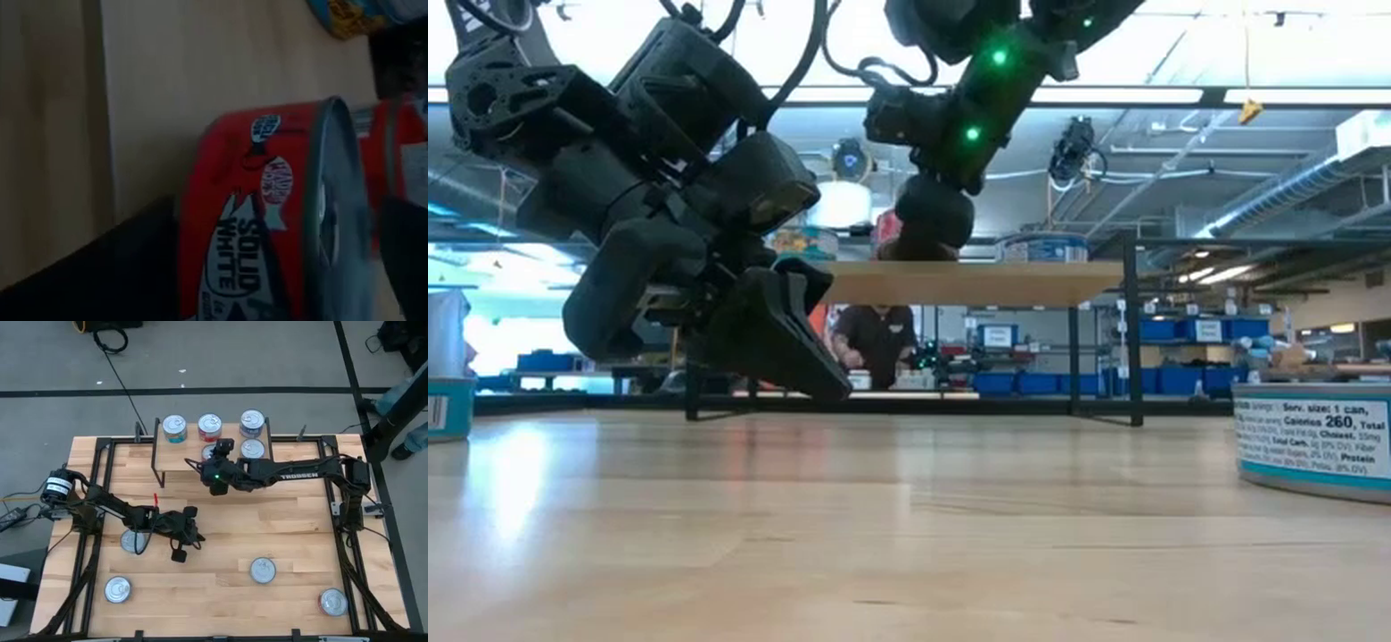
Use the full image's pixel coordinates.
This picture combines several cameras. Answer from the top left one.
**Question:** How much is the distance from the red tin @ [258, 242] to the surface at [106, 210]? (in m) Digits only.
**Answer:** 0.046

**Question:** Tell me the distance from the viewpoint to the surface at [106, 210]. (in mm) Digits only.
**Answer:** 111

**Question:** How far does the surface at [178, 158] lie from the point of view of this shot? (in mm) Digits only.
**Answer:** 127

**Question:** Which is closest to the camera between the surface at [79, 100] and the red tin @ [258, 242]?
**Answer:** red tin @ [258, 242]

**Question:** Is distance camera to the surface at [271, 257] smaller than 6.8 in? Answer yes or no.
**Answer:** yes

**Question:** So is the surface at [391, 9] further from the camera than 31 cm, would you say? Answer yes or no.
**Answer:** no

